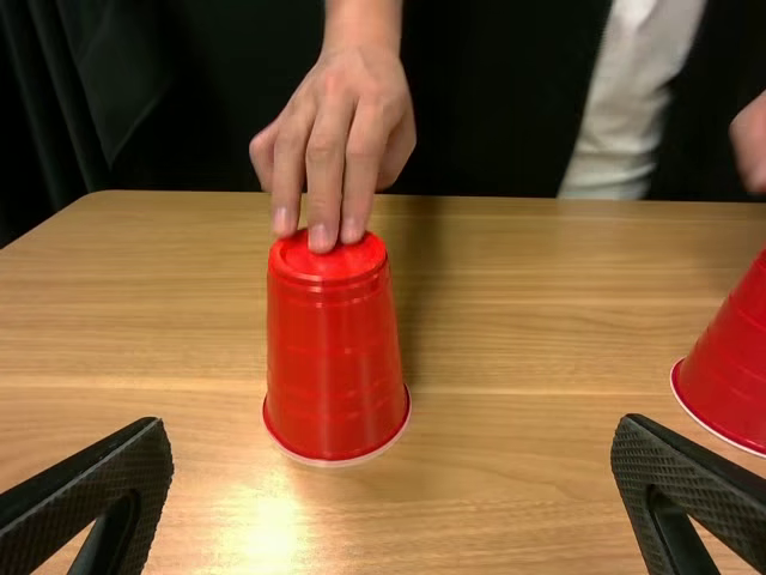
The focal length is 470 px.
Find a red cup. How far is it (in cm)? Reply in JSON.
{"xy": [336, 404], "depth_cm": 25.2}
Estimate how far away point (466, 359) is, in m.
0.343
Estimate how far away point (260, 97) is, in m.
0.604
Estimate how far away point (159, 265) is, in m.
0.450
